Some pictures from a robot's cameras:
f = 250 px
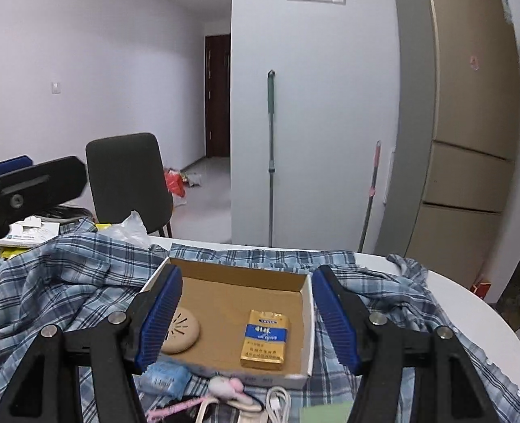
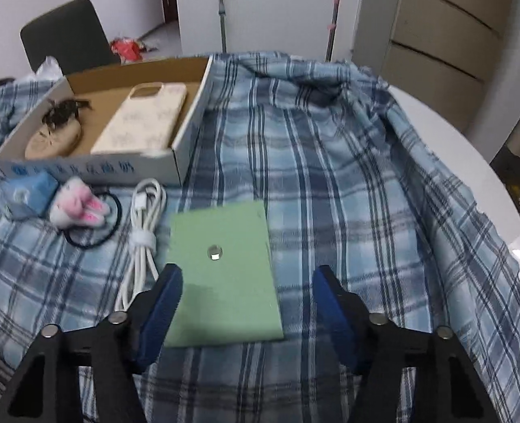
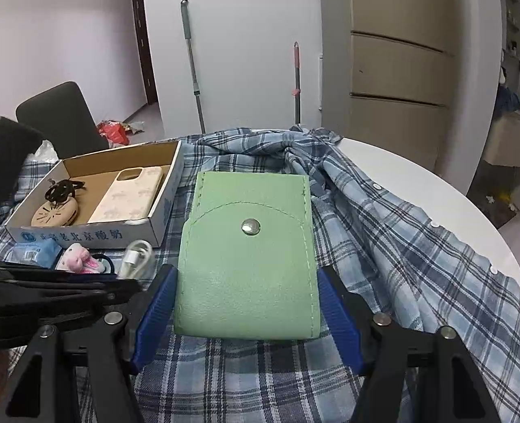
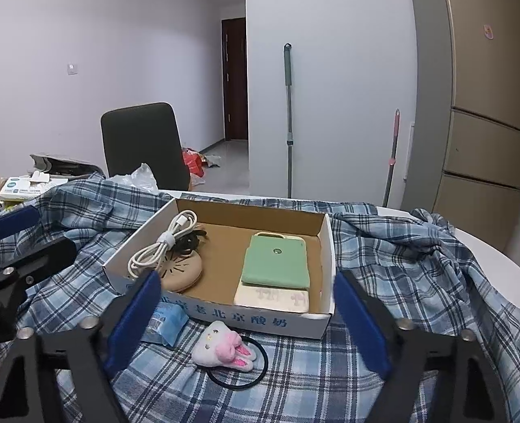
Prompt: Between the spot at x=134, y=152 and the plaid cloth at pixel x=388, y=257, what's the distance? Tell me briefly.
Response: Somewhere around 1046 mm.

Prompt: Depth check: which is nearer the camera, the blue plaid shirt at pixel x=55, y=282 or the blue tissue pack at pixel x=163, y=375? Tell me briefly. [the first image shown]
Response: That would be the blue tissue pack.

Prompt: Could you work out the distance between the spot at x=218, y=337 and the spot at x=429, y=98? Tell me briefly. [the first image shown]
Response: Best guess: 1055 mm.

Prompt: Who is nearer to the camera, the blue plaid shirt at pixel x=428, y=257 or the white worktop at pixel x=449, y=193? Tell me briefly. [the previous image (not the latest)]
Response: That would be the blue plaid shirt.

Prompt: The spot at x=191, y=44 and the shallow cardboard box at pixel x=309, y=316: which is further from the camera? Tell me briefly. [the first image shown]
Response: The spot at x=191, y=44, it's more distant.

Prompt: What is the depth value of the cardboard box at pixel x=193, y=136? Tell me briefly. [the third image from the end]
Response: The cardboard box at pixel x=193, y=136 sits about 206 mm away.

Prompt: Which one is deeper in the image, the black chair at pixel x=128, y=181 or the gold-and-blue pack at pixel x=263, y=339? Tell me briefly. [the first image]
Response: The black chair is the more distant one.

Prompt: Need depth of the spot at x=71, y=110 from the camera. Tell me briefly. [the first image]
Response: 1387 mm.

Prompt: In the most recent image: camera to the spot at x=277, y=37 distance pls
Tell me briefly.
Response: The depth is 1111 mm.

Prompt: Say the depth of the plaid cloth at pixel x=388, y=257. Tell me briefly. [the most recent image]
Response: 320 mm, roughly.

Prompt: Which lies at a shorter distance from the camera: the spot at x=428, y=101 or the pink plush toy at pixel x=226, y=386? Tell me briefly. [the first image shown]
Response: The pink plush toy at pixel x=226, y=386 is closest.

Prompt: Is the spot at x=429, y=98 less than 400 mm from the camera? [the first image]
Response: no

